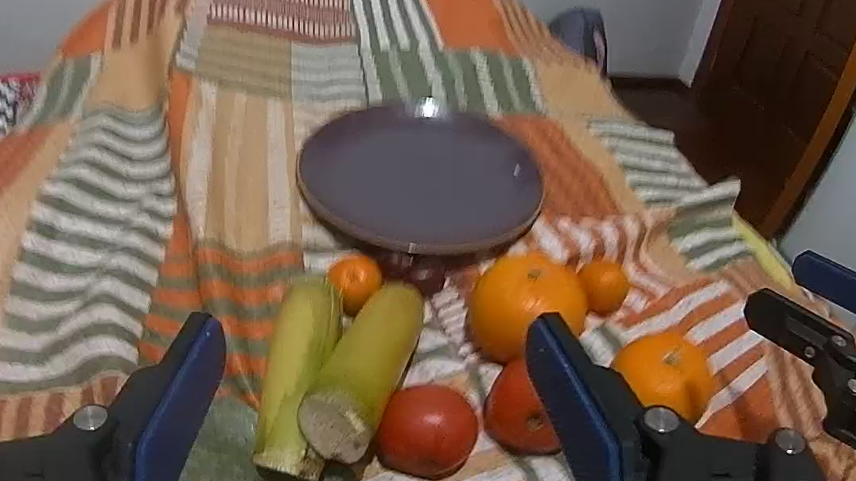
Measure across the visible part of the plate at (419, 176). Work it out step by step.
True span ≈ 19.0 cm
Edges: (297, 168), (543, 195)
Apparent span = √((543 - 297)² + (195 - 168)²) = 247 px
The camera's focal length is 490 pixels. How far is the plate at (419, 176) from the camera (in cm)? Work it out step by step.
Distance from the camera = focal length · true span / apparent span = 490 · 19.0 / 247 = 37.7 cm
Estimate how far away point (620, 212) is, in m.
0.376
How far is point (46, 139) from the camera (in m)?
0.376
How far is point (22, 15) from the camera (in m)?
1.081
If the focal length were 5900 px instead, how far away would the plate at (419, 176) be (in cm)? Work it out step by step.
Distance from the camera = focal length · true span / apparent span = 5900 · 19.0 / 247 = 453.8 cm
